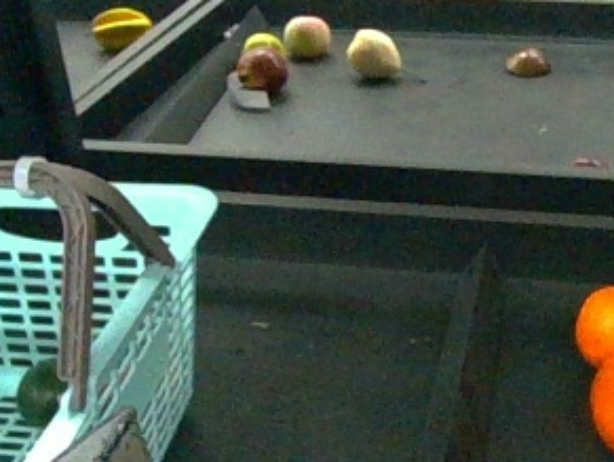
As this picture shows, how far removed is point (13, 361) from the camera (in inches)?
30.64

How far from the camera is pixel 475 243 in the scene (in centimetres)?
84.8

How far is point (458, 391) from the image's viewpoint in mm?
638

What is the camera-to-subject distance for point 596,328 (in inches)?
27.52

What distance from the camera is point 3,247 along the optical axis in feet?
2.37

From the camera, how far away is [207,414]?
73.7 cm

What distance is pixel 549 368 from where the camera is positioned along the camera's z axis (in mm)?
734

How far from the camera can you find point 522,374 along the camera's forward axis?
73.1 centimetres

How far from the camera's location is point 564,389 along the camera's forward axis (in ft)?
2.32
